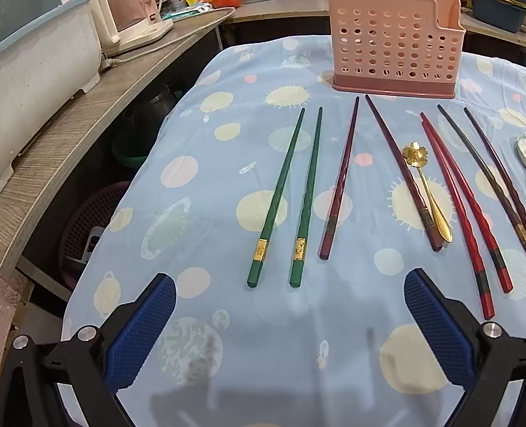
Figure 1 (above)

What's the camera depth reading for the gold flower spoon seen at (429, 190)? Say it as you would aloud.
twenty-three centimetres
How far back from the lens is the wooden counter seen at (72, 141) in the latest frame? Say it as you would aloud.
thirty centimetres
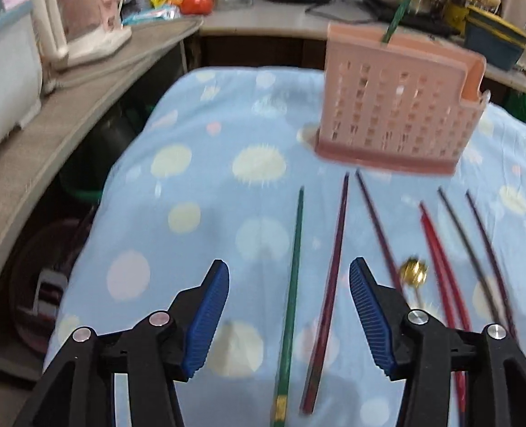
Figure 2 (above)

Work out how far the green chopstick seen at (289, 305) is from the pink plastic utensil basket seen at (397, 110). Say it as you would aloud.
twenty-one centimetres
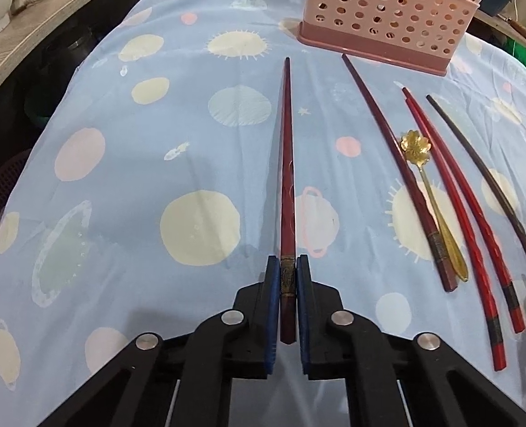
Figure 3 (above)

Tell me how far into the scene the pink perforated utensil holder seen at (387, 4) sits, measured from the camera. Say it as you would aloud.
nineteen centimetres
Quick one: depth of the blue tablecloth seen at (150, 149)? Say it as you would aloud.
eighteen centimetres
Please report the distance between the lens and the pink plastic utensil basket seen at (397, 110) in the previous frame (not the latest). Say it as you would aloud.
twenty-four centimetres
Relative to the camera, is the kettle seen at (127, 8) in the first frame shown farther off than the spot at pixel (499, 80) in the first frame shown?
yes
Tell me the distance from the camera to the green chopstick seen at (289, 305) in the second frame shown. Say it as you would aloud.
twenty-two centimetres
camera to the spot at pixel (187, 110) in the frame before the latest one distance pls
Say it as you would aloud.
thirty-seven centimetres
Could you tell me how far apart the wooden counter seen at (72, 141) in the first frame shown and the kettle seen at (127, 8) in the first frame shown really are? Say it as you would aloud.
fifty-three centimetres
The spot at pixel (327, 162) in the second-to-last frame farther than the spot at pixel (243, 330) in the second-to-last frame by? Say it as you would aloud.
eleven centimetres
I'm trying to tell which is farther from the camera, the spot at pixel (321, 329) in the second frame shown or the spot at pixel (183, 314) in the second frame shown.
the spot at pixel (321, 329) in the second frame shown
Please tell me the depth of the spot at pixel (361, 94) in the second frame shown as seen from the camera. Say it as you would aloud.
twenty-four centimetres
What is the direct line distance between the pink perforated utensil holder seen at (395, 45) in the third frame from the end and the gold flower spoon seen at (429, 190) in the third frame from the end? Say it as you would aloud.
twenty centimetres
